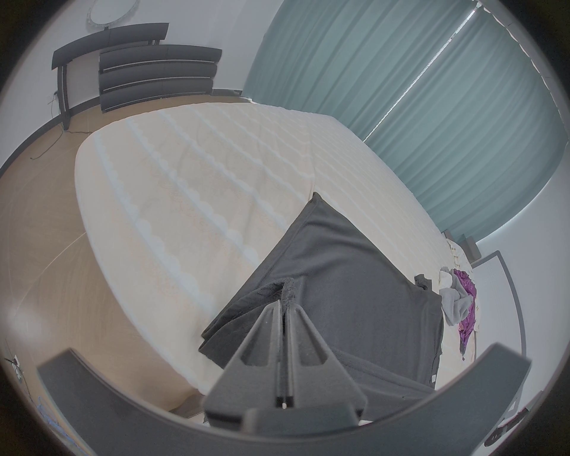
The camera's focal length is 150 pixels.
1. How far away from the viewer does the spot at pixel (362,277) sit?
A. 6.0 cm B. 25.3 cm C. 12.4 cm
B
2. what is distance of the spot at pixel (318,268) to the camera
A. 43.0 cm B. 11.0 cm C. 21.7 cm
C
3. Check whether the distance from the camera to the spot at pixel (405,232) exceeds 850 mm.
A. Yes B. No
B
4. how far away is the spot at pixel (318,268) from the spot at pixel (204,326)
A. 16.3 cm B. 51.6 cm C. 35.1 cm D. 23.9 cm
A
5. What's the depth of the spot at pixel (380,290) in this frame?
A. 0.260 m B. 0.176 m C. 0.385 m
A
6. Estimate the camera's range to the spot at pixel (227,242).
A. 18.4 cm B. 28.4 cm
A
